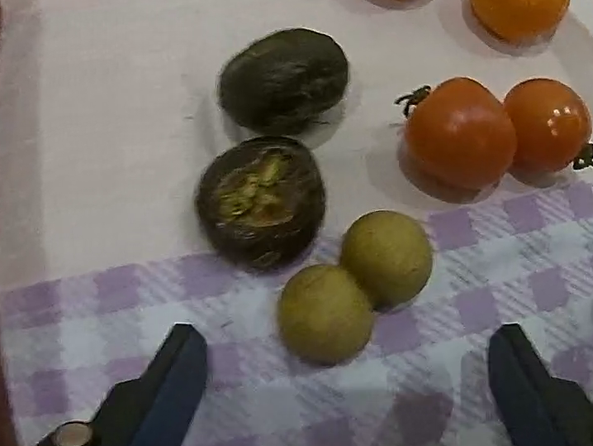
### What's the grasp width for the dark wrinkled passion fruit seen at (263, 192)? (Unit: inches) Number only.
1.4

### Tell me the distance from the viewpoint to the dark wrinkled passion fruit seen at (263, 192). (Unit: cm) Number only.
13.1

